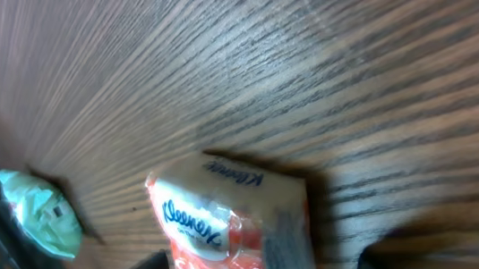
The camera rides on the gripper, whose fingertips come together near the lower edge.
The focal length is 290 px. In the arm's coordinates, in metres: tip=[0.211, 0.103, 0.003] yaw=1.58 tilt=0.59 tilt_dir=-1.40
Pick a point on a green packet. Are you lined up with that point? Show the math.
Green packet: at (44, 213)
Spot straight below the gripper: (262, 266)
Offset right in the image ≈ -0.235 m
Offset up in the image ≈ -0.091 m (measured parallel to the ground, though from here the point appears above the landing spot)
Image right, in the arm's axes = (cos(yaw), sin(yaw)) = (cos(1.58), sin(1.58)) = (-0.009, 1.000)
Image up, in the arm's axes = (-sin(yaw), cos(yaw)) = (-1.000, -0.009)
Move = offset right × image right + offset up × image up = -0.235 × (-0.009, 1.000) + (-0.091) × (-1.000, -0.009) = (0.093, -0.234) m
Target = tip + move = (0.211, 0.103) + (0.093, -0.234) = (0.304, -0.131) m
Distance to move = √(0.093² + (-0.234)²) = 0.252 m
Lined up (within 0.02 m)? 0.252 ≥ 0.02, so no
